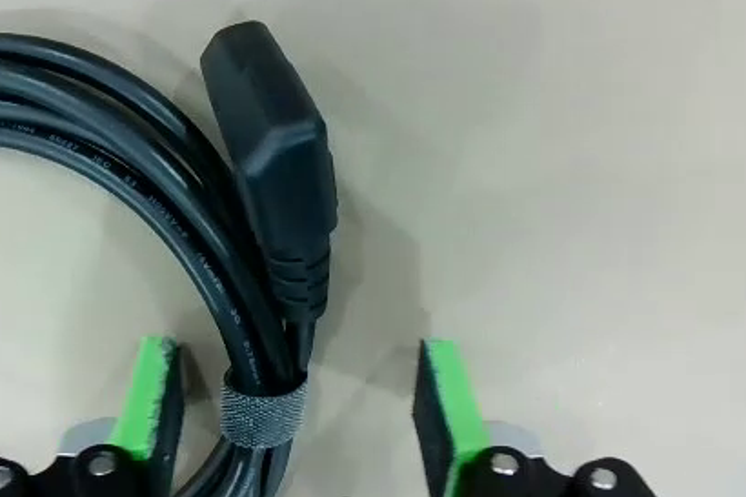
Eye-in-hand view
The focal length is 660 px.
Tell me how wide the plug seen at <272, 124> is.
I'd say 17 mm.

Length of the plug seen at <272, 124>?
About 58 mm.

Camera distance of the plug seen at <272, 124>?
It's 107 mm away.

